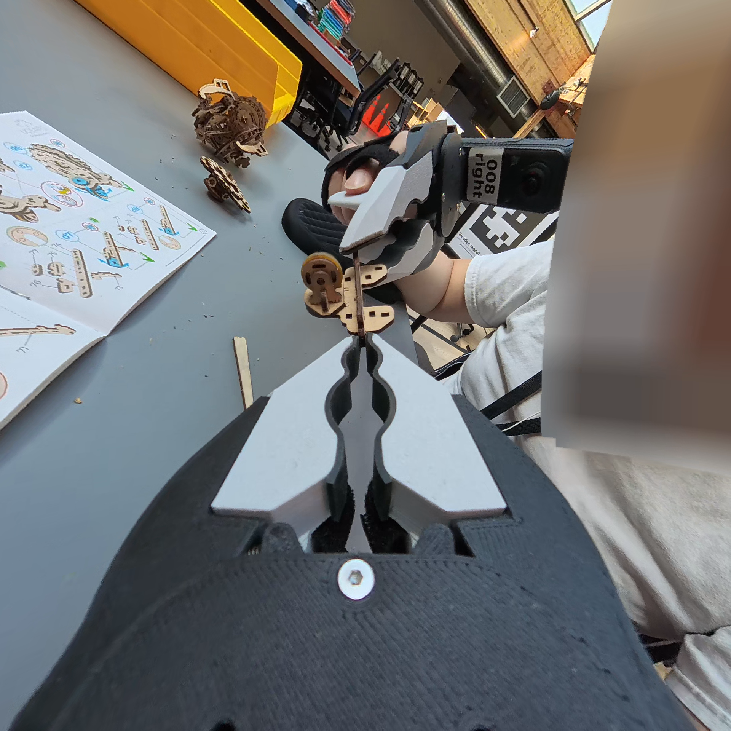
What is the depth value of point 224,69 in millimetres?
406 mm
Check whether the distance from the camera to point 392,561 is below 70 mm. Answer yes or no.
yes
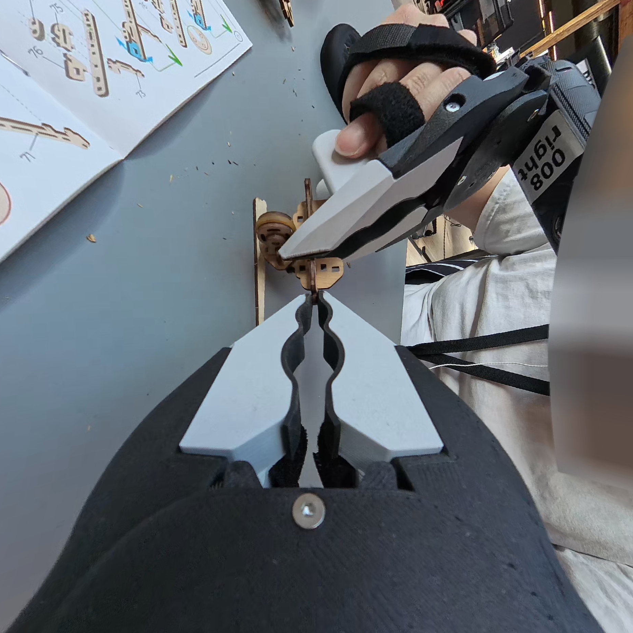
What is the depth value of point 181,130 in millimetres?
148 mm
Check whether the distance from the camera to point 458,350 is below 700 mm. Answer yes or no.
yes
